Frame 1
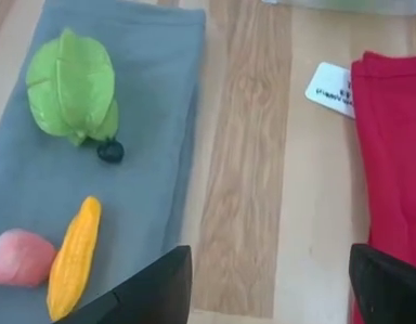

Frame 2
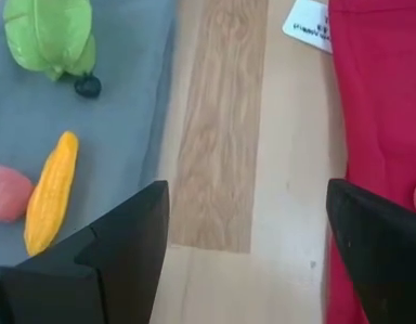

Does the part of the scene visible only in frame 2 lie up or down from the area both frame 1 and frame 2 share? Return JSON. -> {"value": "down"}
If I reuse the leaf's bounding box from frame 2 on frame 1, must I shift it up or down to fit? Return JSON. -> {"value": "down"}
